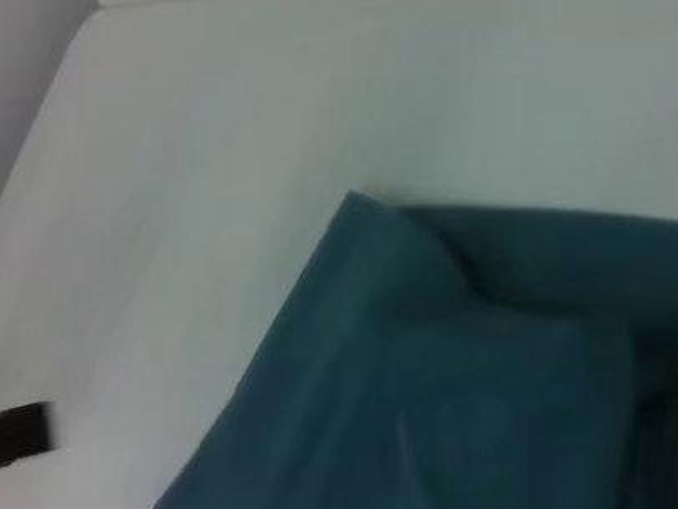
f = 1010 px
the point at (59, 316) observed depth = 662mm
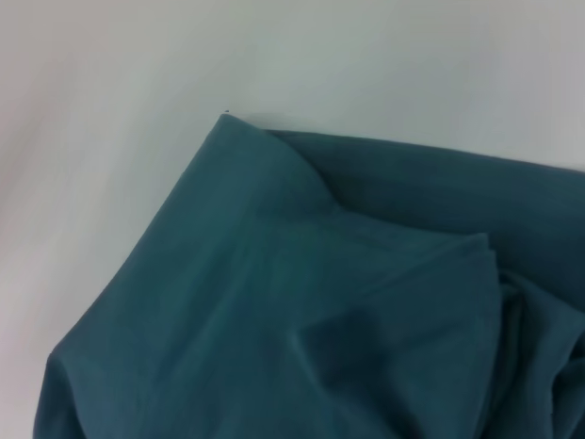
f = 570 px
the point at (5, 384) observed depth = 381mm
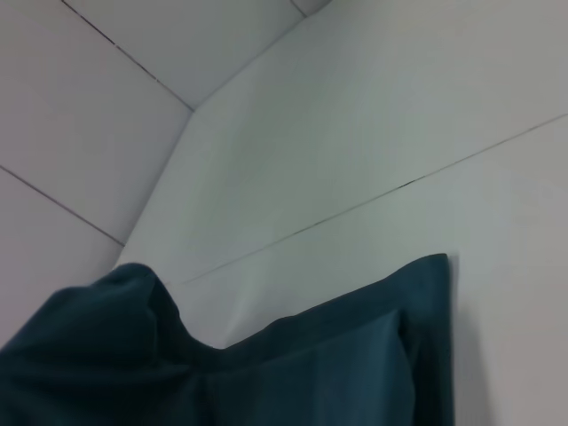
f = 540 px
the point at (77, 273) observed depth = 1052mm
